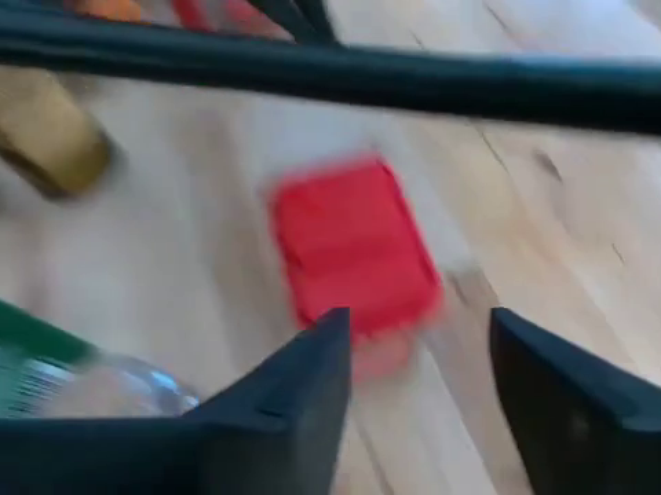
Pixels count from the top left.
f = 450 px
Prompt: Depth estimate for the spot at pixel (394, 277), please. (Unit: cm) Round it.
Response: About 15cm from the camera.

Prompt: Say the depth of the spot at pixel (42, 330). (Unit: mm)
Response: That's 187mm.

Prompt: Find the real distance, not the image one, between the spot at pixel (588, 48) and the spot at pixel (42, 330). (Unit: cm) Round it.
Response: Estimated: 36cm.

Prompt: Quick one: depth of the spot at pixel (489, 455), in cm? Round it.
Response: It's 18cm away.

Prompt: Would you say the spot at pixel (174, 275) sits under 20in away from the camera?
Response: Yes.

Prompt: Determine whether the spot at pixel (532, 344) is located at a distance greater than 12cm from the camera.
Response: No.

